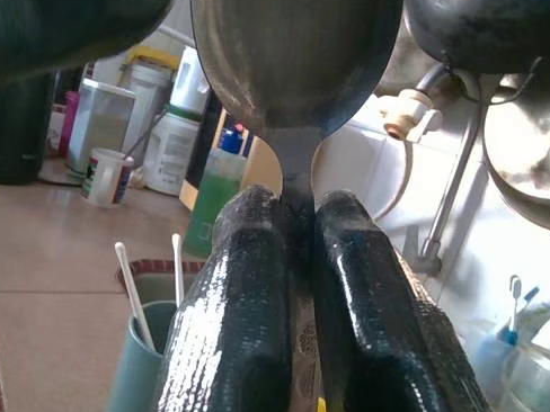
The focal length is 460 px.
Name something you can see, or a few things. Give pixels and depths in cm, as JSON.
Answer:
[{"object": "spoon", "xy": [293, 21], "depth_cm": 9.8}]

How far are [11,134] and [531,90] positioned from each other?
0.785m

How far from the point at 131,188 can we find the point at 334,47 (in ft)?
3.130

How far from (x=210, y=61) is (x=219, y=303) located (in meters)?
0.067

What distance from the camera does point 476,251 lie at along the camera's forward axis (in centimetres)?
65.0

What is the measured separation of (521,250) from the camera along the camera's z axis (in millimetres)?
606

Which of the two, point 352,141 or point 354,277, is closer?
point 354,277

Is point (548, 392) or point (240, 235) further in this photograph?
point (548, 392)

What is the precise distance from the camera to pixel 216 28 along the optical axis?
0.102 meters

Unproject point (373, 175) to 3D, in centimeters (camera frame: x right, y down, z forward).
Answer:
(17.4, -5.6, 80.2)

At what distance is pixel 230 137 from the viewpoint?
2.340ft

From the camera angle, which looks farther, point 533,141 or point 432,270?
point 432,270

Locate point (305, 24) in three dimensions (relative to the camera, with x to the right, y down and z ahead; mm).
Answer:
(7, -40, 98)

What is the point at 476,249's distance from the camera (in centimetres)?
65.0

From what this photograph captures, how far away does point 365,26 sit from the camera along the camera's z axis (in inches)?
3.84

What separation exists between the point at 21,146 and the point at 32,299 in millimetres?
425

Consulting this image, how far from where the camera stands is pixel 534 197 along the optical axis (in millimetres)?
531

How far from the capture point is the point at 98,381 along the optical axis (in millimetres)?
378
